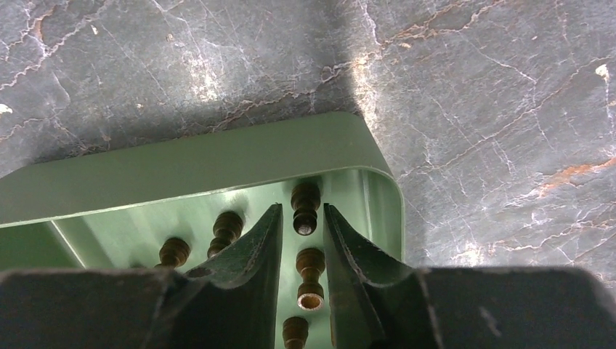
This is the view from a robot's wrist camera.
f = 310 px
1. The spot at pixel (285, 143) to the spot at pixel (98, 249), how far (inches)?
5.7 in.
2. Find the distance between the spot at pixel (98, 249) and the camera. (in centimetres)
18.2 cm.
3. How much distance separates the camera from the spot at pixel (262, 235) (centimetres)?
10.6 cm.
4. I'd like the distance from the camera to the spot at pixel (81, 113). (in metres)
0.143 m.
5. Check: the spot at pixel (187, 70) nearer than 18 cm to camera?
Yes.
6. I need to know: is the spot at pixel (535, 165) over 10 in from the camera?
No.
